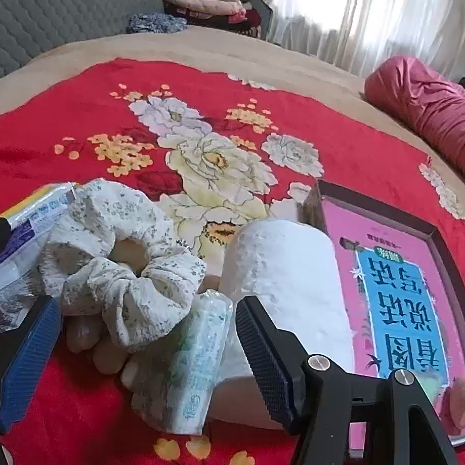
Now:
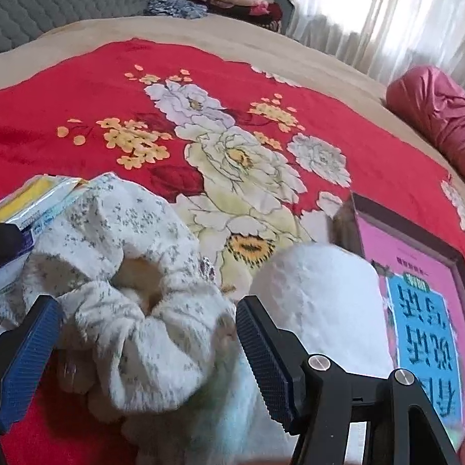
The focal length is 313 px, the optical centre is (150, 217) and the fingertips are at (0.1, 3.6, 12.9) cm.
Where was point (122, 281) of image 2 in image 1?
[117, 257]
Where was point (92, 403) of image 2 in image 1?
[97, 358]
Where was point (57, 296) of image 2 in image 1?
[70, 275]
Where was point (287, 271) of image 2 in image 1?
[246, 242]
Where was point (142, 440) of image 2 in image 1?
[137, 384]
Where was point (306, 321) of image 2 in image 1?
[260, 275]
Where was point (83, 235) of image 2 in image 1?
[83, 226]
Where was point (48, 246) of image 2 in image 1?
[59, 237]
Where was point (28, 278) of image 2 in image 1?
[45, 263]
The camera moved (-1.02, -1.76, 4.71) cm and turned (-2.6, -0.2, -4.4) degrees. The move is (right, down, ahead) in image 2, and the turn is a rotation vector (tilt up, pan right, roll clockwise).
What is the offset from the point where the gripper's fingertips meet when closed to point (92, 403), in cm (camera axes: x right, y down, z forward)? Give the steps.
In image 1: (97, 358)
Lens distortion: too large to triangulate
Depth: about 13.6 cm
Right of the camera: about -2.9 cm
Down from the camera: about 9.3 cm
From the fingertips = (right, down, depth) - fingertips = (-2.9, 9.3, 13.6) - (0.1, 3.6, 12.9) = (-3.0, 5.7, 0.7) cm
Between the fingers? no
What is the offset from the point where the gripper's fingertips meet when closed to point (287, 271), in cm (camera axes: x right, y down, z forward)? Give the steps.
In image 1: (246, 242)
Lens distortion: too large to triangulate
Depth: about 15.9 cm
Right of the camera: about 7.5 cm
Down from the camera: about 2.9 cm
From the fingertips = (right, down, depth) - fingertips = (7.5, 2.9, 15.9) - (0.1, 3.6, 12.9) = (7.4, -0.7, 3.0) cm
Between the fingers? no
